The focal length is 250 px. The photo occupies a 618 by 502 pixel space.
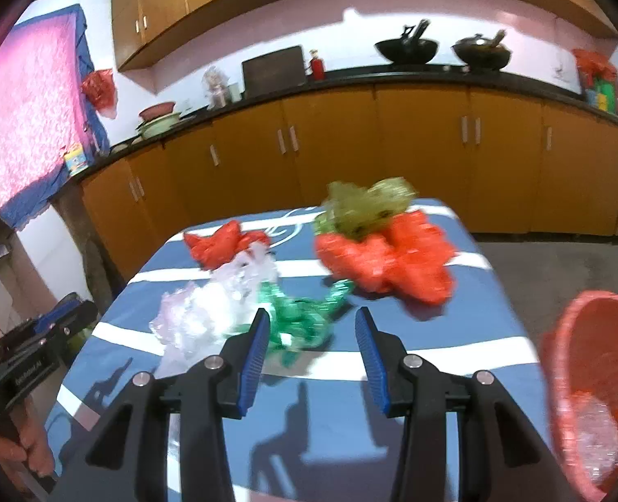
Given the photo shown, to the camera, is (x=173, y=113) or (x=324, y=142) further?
(x=173, y=113)

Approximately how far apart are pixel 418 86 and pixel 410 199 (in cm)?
80.9

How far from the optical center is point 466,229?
98.9 cm

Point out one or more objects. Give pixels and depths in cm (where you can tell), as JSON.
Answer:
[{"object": "red basket", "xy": [592, 379]}, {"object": "clear wrap", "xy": [208, 310]}, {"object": "green wrapper", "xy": [302, 314], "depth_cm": 19.1}]

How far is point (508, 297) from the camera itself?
720mm

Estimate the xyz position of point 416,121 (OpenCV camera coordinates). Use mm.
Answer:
(409, -495, 805)

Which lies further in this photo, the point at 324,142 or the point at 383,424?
the point at 324,142

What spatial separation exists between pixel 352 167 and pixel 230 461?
1.028m

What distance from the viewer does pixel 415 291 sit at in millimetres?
198

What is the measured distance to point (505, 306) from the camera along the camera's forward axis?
0.189 meters

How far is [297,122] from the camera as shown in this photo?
3.084 ft

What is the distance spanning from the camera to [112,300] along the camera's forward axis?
36.24 inches

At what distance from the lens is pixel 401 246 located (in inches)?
8.71

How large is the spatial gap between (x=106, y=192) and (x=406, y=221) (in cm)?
123.9

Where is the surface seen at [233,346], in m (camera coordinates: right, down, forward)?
(-0.029, 0.036, 0.086)

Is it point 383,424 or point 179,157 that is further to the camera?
point 179,157

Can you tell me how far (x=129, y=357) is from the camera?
227 millimetres

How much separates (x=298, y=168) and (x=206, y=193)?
56.1 centimetres
